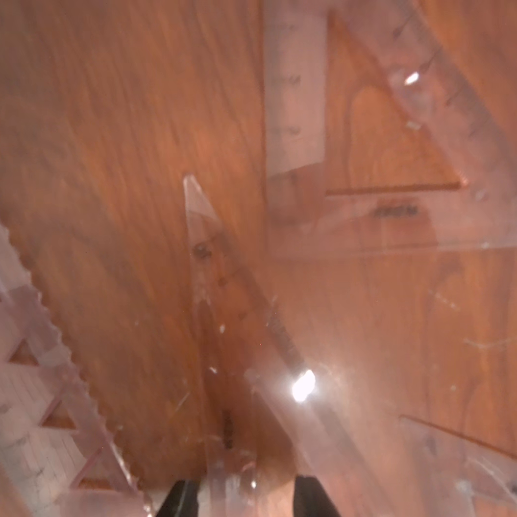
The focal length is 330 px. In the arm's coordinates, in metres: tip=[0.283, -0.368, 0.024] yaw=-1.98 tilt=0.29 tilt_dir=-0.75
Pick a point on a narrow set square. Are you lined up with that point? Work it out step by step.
Narrow set square: pixel (223, 290)
Spot straight below the gripper: (247, 462)
Gap right in the image ≈ -0.007 m
Gap up in the image ≈ 0.051 m
Image right, in the arm's axes = (cos(yaw), sin(yaw)) = (cos(-1.98), sin(-1.98)) = (-0.398, -0.917)
Image up, in the arm's axes = (-sin(yaw), cos(yaw)) = (0.917, -0.398)
Move = gap right · image right + gap up · image up = -0.007 · (-0.398, -0.917) + 0.051 · (0.917, -0.398) = (0.050, -0.014) m
New position = tip + move = (0.283, -0.368) + (0.050, -0.014) = (0.333, -0.382) m
Length of the move = √(0.050² + (-0.014)²) = 0.052 m
Lined up (within 0.02 m)? 0.052 ≥ 0.02, so no
